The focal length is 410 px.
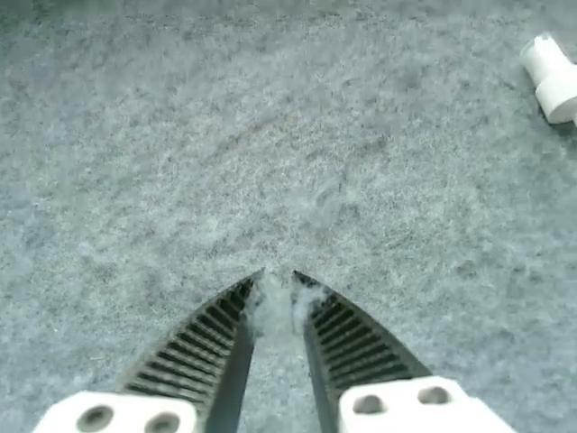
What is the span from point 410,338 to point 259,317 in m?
0.09

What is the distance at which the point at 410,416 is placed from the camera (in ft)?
0.23

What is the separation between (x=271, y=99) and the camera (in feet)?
0.76

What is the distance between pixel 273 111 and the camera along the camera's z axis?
0.749ft

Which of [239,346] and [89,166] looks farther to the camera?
[89,166]

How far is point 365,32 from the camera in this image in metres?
0.24

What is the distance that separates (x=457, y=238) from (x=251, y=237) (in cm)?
9.7

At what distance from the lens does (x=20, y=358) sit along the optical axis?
188 mm

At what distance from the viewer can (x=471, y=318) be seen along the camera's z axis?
0.17m

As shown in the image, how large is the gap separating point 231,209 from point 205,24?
0.436ft

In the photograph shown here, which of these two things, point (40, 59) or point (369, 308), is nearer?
point (369, 308)

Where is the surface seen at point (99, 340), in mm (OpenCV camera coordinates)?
(-87, 58, 187)

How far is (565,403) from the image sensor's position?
0.520 ft

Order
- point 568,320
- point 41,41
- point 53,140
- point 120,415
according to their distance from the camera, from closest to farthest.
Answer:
point 120,415, point 568,320, point 53,140, point 41,41

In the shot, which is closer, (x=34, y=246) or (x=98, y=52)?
(x=34, y=246)

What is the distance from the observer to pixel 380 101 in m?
0.22

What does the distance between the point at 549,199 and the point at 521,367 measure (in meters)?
0.08

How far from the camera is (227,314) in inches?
4.45

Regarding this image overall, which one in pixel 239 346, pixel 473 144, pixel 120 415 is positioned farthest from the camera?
pixel 473 144

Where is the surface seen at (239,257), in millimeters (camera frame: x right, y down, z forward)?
(-24, 21, 196)

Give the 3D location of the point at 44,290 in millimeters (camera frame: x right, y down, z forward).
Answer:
(-120, 37, 201)

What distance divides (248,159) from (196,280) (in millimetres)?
69

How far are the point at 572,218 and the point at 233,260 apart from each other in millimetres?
159
